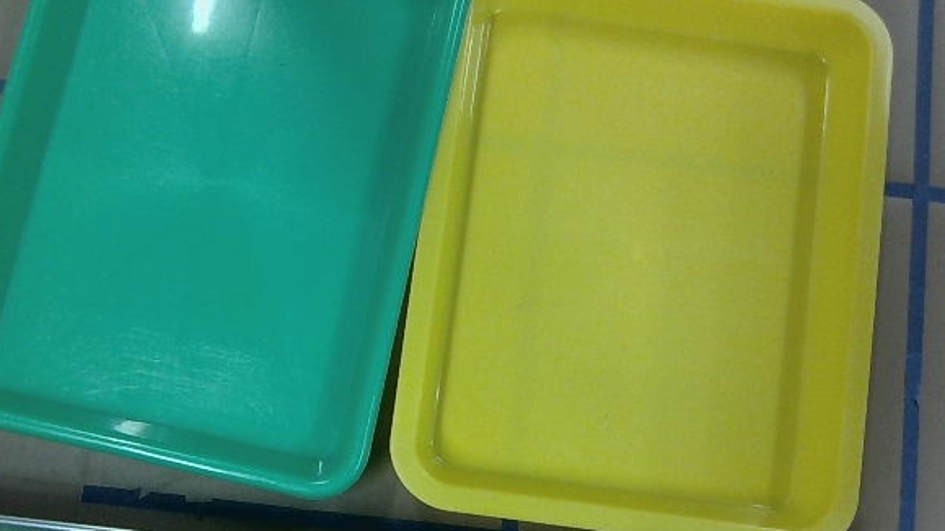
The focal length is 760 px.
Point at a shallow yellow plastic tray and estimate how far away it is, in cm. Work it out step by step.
Position in the image: (639, 333)
Edges: (423, 226), (873, 279)
Span in pixels = sqrt((873 - 423)**2 + (279 - 226)**2) = 453 px
Real span ~ 25.6 cm
Depth = focal length * real span / span in pixels = 760 * 25.6 / 453 = 42.9 cm
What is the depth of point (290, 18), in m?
0.459
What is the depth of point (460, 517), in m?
0.440
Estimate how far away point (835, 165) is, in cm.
45.2
